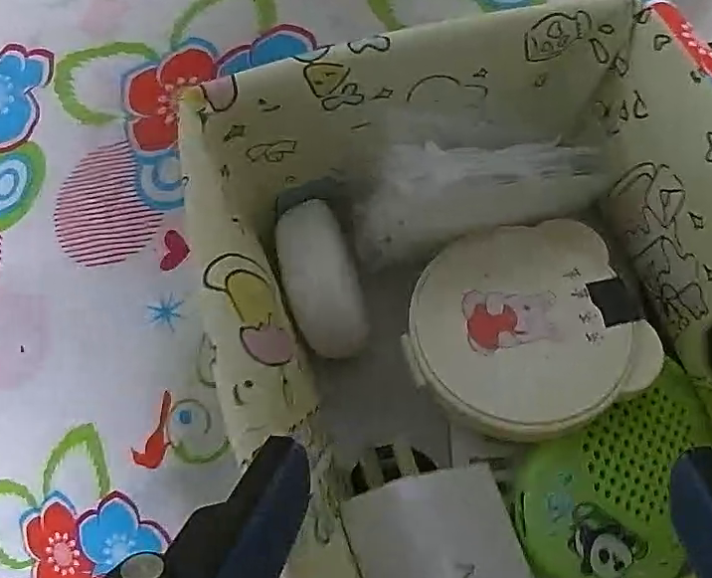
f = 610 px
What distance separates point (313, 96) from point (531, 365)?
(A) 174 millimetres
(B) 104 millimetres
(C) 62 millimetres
B
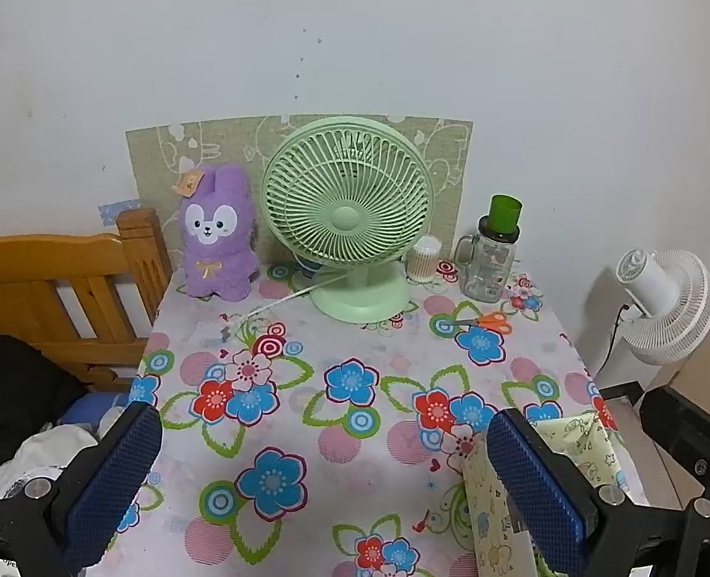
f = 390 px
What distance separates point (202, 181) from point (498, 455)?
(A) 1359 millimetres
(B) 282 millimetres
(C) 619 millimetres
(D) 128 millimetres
C
